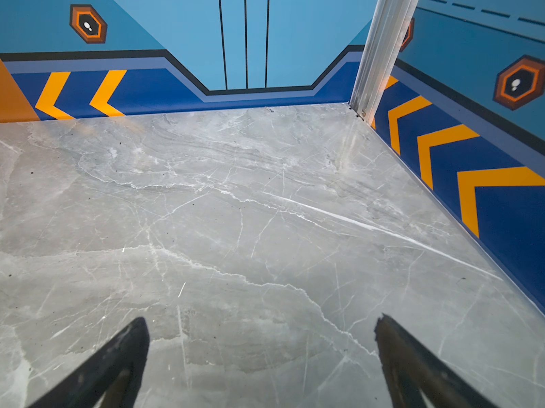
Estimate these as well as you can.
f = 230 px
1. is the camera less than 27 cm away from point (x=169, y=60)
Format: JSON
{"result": false}
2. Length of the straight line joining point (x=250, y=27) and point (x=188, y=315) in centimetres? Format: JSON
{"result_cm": 38.8}
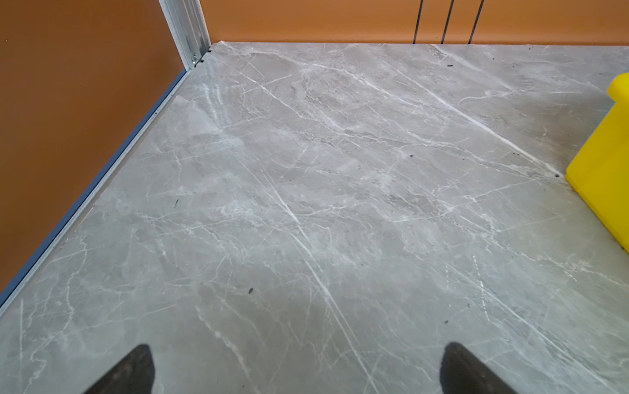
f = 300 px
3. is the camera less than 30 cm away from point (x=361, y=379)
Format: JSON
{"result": true}
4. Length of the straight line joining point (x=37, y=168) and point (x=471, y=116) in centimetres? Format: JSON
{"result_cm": 42.5}
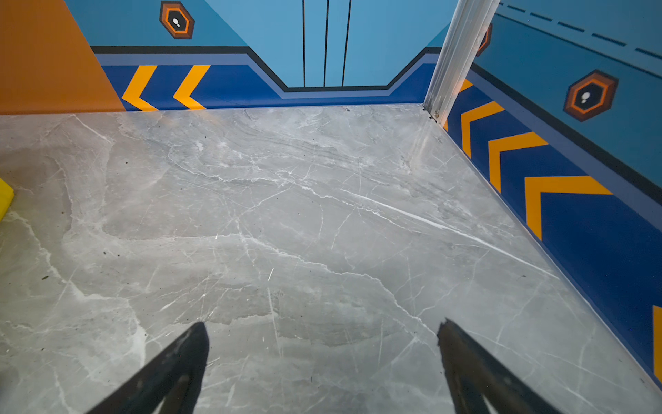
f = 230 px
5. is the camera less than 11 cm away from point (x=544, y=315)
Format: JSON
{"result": false}
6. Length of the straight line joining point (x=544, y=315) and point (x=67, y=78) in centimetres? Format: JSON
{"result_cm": 68.9}
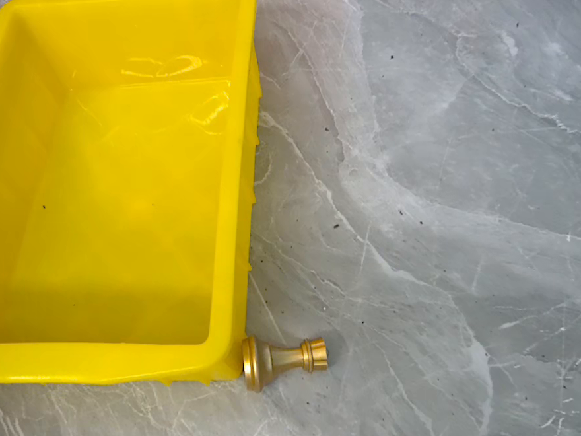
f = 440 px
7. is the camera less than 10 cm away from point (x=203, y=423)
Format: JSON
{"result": false}
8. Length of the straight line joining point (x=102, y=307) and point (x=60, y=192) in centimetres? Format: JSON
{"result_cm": 9.7}
